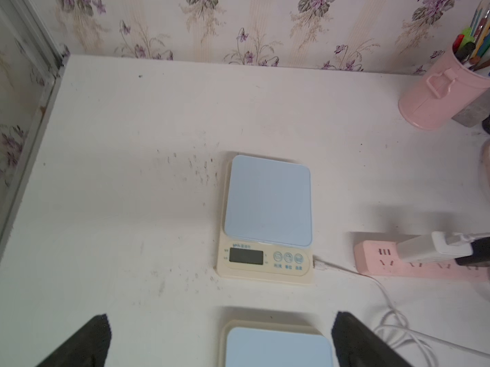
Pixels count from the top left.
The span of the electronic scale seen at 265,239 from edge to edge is 13 centimeters.
